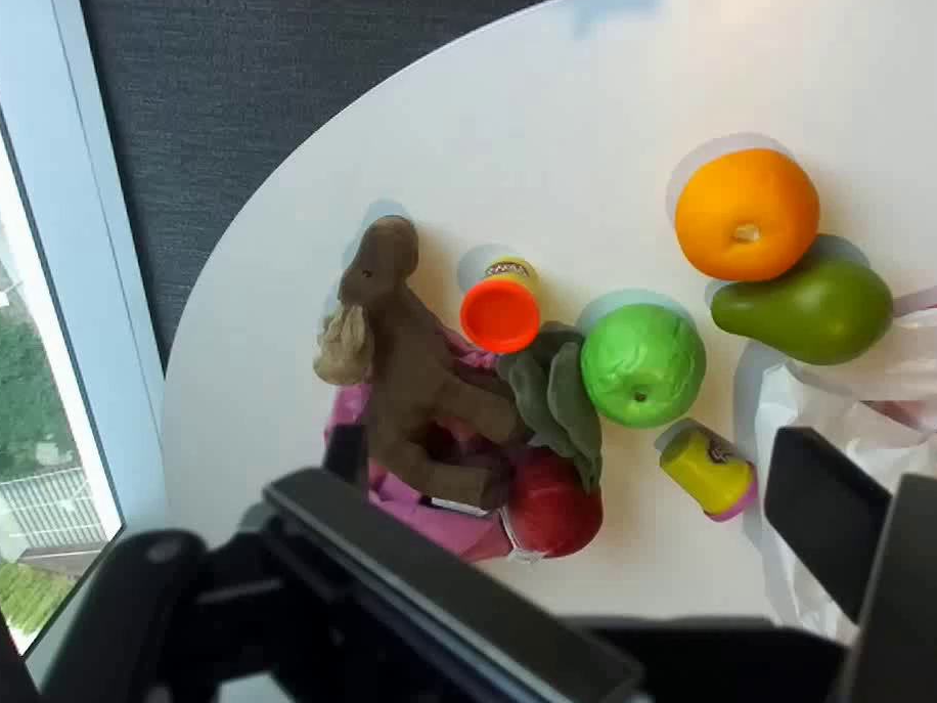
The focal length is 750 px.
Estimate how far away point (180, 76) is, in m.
1.348
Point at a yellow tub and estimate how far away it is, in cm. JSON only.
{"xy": [702, 472], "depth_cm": 52.8}
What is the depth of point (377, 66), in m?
1.282
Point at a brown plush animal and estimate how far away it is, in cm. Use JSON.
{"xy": [406, 383], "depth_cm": 51.1}
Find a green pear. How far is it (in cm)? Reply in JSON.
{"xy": [809, 306], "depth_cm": 43.2}
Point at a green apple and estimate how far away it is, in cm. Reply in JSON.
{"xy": [641, 369], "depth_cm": 46.0}
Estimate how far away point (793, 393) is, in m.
0.499
